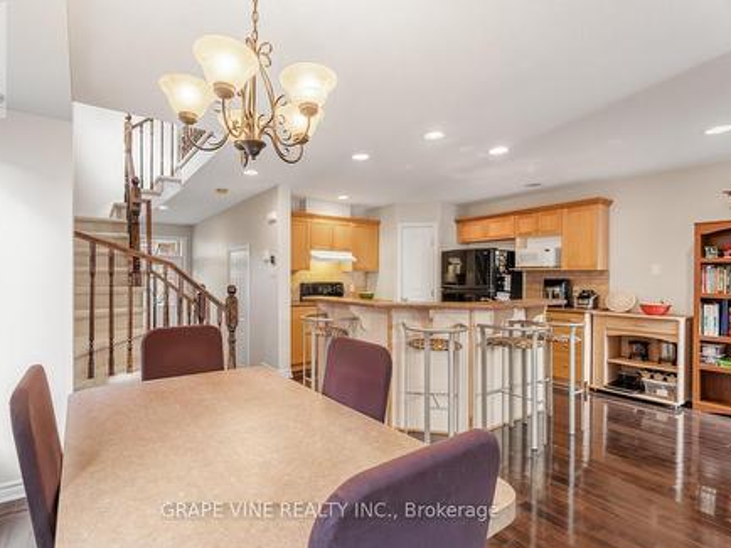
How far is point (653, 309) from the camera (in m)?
4.162
